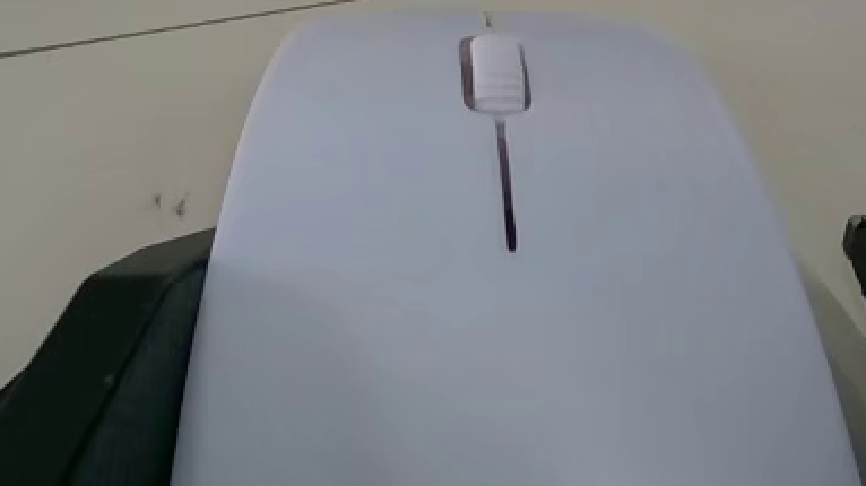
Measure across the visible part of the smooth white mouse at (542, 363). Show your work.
True size: about 5.6 cm
Edges: (191, 363), (826, 363)
Size in pixels = 826 - 191 = 635 px
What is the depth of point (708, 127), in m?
0.101
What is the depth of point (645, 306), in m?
0.082
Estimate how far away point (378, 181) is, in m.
0.091
